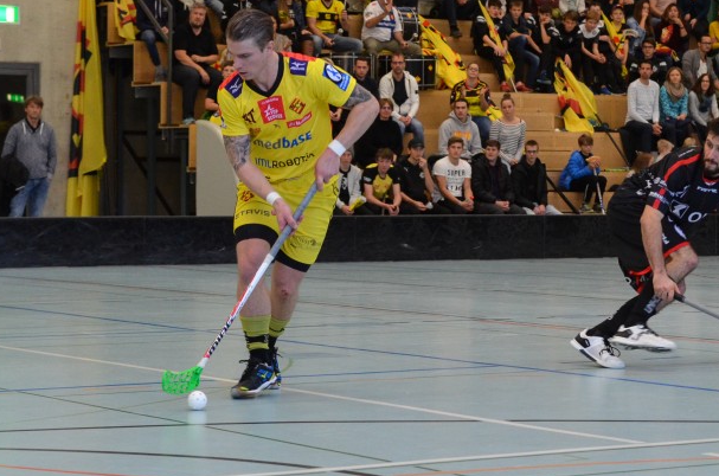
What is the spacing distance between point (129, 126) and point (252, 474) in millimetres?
17825

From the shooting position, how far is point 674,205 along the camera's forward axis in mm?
8149

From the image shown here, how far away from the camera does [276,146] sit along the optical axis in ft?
23.0

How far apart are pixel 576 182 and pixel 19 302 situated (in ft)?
33.3

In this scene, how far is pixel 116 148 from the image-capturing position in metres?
22.5

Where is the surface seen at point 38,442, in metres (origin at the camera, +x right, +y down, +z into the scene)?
(-1.09, 0.69, 5.81)

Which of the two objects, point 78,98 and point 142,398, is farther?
point 78,98

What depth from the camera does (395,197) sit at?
62.3 ft

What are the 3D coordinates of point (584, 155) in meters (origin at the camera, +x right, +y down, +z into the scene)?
(2.77, -1.01, 21.02)

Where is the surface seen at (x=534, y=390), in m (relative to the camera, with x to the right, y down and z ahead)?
(0.75, 0.65, 7.29)

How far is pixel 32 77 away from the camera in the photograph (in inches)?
818

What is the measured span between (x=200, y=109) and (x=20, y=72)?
2359 millimetres

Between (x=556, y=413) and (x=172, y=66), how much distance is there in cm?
1372

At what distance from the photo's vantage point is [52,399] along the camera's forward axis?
22.7ft

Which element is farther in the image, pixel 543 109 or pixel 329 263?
pixel 543 109

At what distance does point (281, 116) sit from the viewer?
690cm

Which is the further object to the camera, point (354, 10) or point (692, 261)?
point (354, 10)

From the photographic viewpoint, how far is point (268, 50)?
22.2 ft

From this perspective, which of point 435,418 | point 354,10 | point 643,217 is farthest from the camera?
point 354,10

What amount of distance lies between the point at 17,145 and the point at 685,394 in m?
12.7

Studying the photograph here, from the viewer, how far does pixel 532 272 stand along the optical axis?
54.5 feet

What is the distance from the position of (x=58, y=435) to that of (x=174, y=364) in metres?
2.27

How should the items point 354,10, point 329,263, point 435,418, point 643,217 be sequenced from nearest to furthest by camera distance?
point 435,418 < point 643,217 < point 329,263 < point 354,10
